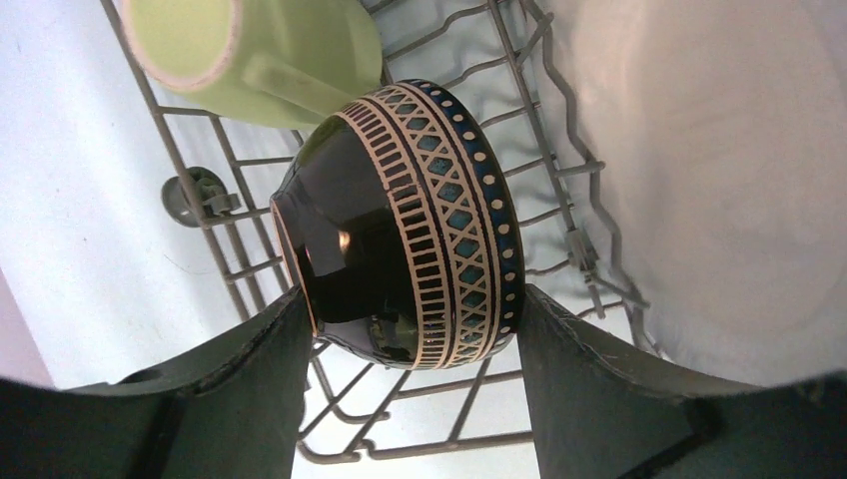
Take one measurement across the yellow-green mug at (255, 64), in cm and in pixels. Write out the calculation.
Real size ≈ 11.1 cm
Edges: (140, 64), (381, 64)
Apparent size = 381 − 140 = 241 px
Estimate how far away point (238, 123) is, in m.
0.30
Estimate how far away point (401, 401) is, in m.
0.31
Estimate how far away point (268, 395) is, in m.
0.09
